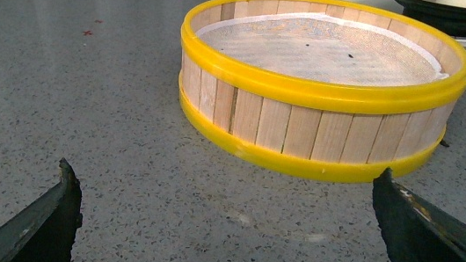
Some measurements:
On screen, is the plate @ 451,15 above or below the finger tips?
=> Above
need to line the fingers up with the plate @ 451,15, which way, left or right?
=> Right
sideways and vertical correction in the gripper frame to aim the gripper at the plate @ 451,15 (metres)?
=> Right 0.291 m, down 0.031 m
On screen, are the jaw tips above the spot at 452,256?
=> Yes
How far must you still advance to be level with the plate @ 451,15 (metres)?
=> 0.326 m
